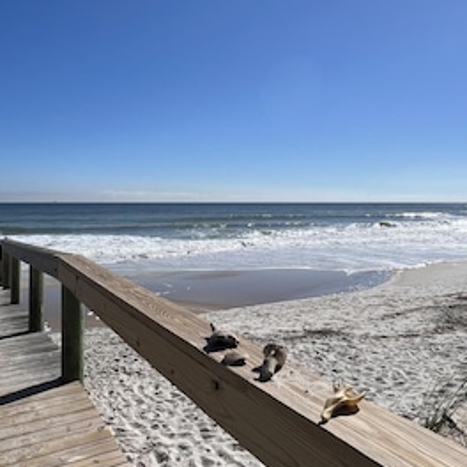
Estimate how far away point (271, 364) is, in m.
1.308
